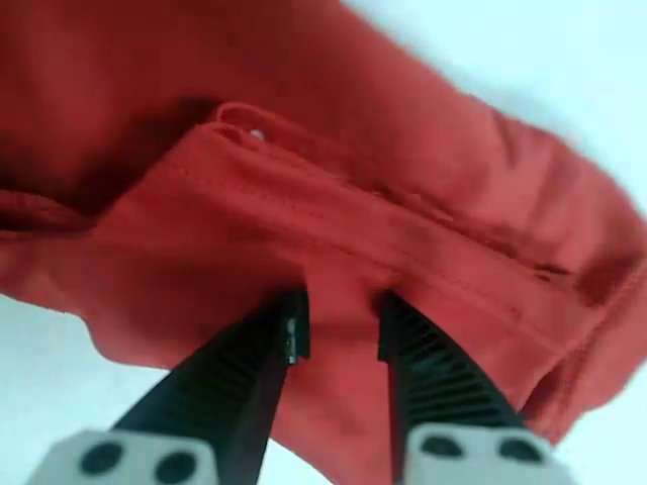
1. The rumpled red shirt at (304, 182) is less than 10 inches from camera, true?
Yes
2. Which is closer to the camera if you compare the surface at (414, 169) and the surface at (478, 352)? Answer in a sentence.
Between the surface at (414, 169) and the surface at (478, 352), the lens is nearest to the surface at (414, 169).
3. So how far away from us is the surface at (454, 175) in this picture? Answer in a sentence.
The depth of the surface at (454, 175) is 4.8 inches.
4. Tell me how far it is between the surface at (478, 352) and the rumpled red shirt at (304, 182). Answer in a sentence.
The estimated distance from the rumpled red shirt at (304, 182) to the surface at (478, 352) is 3.1 inches.
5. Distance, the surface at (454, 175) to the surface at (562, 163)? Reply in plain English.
Straight-line distance, the surface at (454, 175) to the surface at (562, 163): 1.2 inches.
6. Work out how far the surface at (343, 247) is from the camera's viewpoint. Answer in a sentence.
By my estimate, the surface at (343, 247) is 5.0 inches from the camera.
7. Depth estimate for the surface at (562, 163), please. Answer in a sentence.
The scene depth at the surface at (562, 163) is 5.0 inches.
